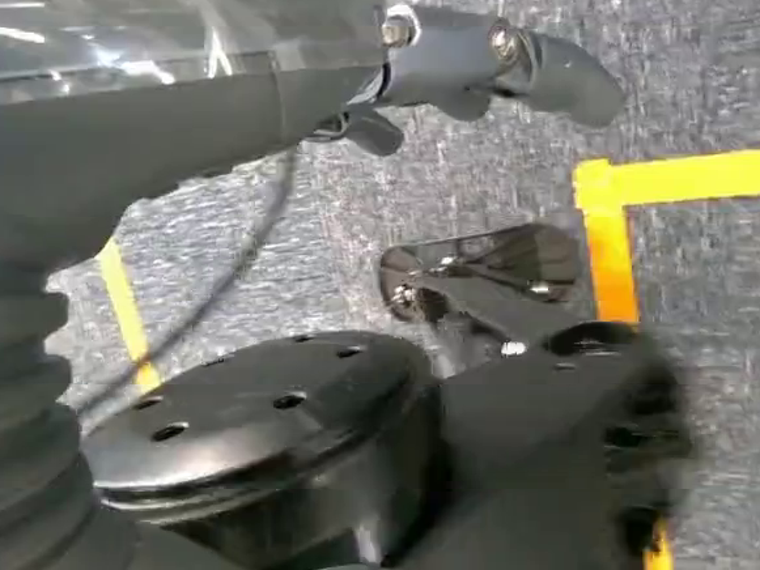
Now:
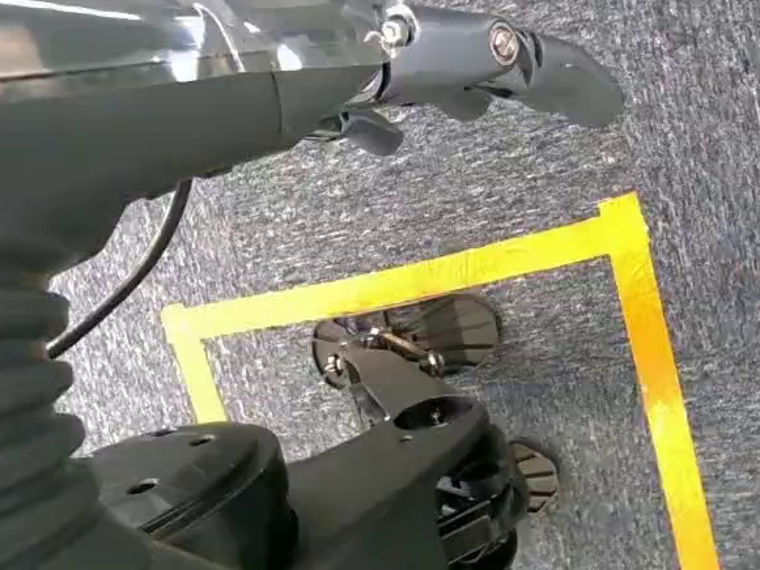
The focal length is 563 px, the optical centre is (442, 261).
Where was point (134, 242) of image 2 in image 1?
hidden
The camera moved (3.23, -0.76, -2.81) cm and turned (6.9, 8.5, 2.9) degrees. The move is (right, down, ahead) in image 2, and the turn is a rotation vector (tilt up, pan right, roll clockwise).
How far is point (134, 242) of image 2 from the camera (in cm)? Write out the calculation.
Match in image 1: hidden, so can't triangulate
Depth by eye ≈ 64.6 cm
